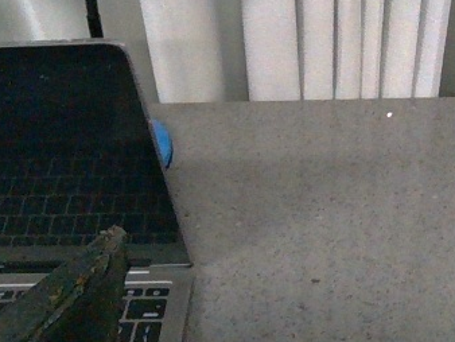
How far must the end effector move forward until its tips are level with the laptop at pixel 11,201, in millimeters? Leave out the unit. 200
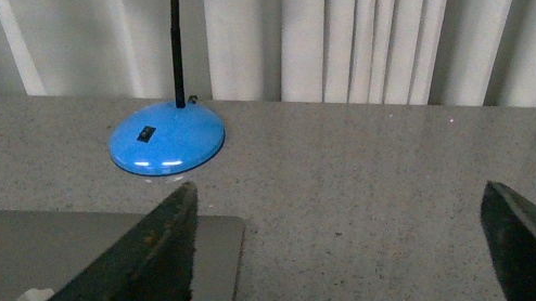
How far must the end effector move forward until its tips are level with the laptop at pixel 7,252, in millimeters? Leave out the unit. 184
